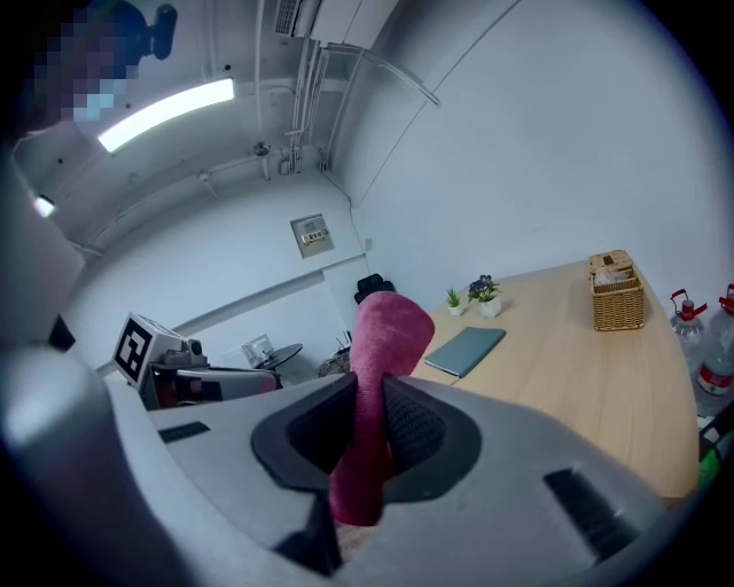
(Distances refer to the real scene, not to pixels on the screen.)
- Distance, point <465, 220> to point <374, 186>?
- ~126.3 cm
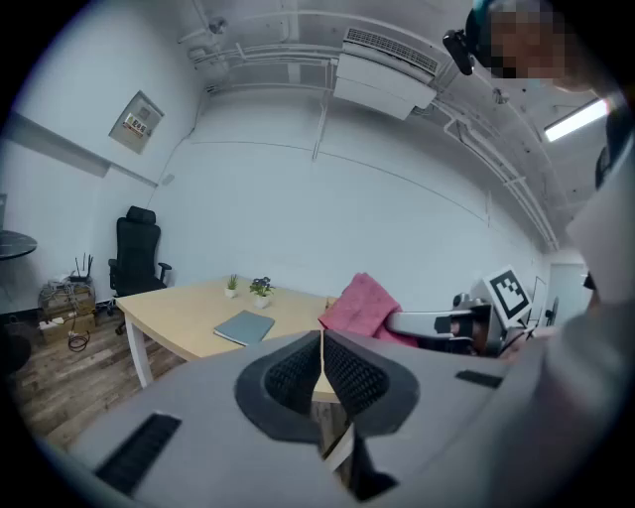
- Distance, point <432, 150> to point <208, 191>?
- ~279.9 cm
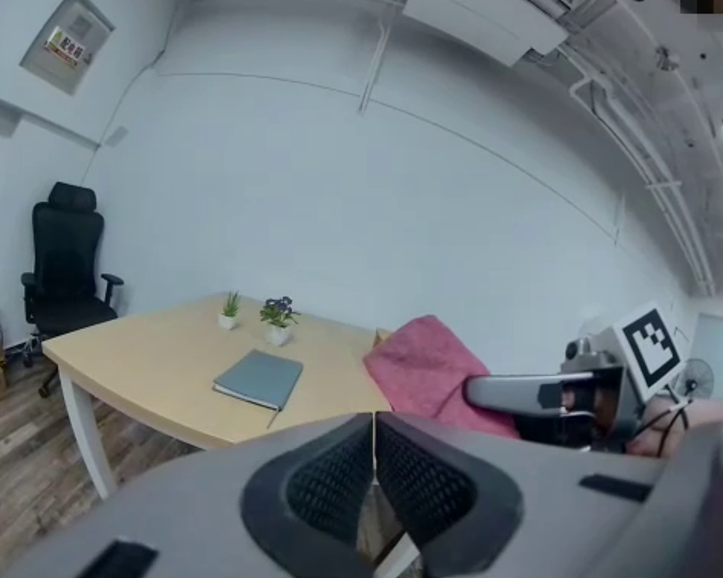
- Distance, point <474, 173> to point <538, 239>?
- ~69.7 cm
